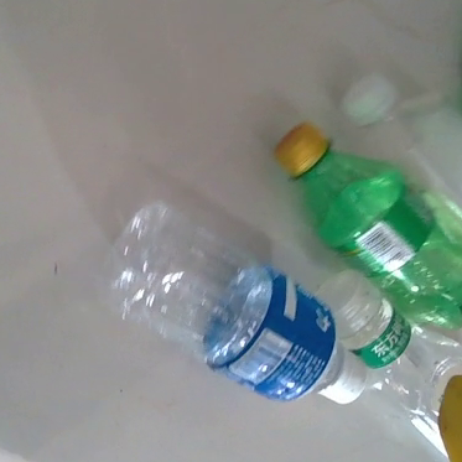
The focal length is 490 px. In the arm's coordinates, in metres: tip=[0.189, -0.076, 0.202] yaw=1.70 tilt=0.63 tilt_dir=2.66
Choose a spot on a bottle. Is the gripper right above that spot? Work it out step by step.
Bottle: at (367, 216)
Going straight down, the gripper lands at: (64, 304)
Offset right in the image: about 0.156 m
Offset up in the image: about 0.045 m
Image right, in the arm's axes = (cos(yaw), sin(yaw)) = (cos(1.70), sin(1.70)) = (-0.129, 0.992)
Image up, in the arm's axes = (-sin(yaw), cos(yaw)) = (-0.992, -0.129)
Move = offset right * image right + offset up * image up = 0.156 * (-0.129, 0.992) + 0.045 * (-0.992, -0.129) = (-0.065, 0.149) m
New position = tip + move = (0.189, -0.076) + (-0.065, 0.149) = (0.124, 0.073) m
Length of the move = sqrt((-0.065)^2 + 0.149^2) = 0.163 m
Lined up (within 0.02 m)? 0.163 >= 0.02, so no
